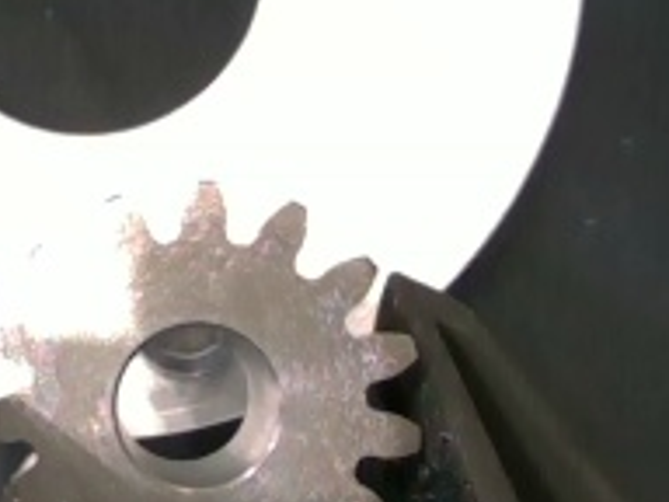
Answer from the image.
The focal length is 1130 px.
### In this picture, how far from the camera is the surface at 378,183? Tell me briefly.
Roughly 16.6 cm from the viewpoint.

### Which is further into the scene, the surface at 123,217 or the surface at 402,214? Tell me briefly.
The farther one is the surface at 402,214.

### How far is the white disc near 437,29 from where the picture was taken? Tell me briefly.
Maybe 16.9 cm.

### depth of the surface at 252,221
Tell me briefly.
Looks like 16.2 cm.

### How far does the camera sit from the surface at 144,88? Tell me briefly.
Estimated at 17.0 cm.

